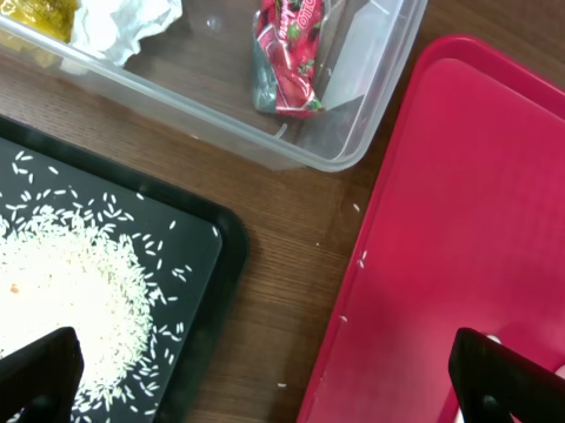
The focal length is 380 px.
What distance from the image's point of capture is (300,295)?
0.282 metres

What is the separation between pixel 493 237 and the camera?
1.089 ft

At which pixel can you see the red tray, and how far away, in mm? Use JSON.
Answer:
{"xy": [504, 212], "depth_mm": 336}

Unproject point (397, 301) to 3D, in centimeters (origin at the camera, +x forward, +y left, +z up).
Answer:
(30.3, -9.0, -7.1)

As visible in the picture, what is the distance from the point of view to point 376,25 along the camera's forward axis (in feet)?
0.734

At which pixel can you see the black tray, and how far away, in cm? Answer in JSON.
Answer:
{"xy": [211, 252], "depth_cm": 26.0}

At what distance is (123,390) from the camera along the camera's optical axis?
24.0 cm

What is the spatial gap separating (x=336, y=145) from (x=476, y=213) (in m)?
0.184

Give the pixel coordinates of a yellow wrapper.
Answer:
(27,18)

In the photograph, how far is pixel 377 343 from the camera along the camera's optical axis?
29.7 centimetres

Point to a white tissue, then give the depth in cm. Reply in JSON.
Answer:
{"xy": [128, 22], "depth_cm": 21.9}

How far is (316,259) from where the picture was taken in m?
0.286

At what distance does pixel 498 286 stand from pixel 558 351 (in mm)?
93

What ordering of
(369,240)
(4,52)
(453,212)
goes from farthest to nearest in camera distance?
(453,212)
(369,240)
(4,52)

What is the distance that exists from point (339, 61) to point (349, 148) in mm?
101

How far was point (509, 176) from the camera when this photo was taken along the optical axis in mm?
338

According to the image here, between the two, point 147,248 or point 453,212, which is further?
point 453,212

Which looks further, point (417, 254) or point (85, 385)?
point (417, 254)

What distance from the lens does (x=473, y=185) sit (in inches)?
12.87

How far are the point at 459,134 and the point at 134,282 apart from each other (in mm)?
279

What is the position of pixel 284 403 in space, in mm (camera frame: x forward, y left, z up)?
(277, -1, -140)
